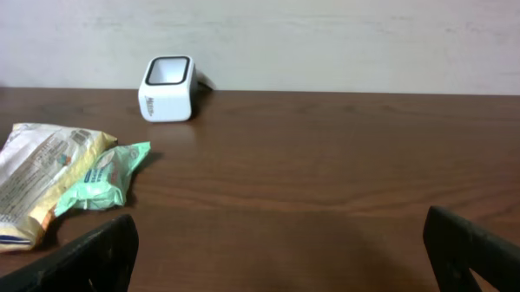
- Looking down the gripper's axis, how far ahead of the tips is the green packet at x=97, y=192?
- The approach-axis offset between the TCP and the green packet at x=97, y=192 is 17.7 centimetres.
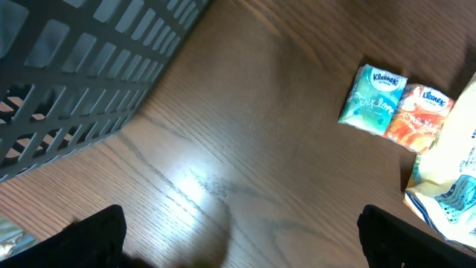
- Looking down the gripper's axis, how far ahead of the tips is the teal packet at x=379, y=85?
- The approach-axis offset between the TCP and the teal packet at x=379, y=85 is 20.7 centimetres.
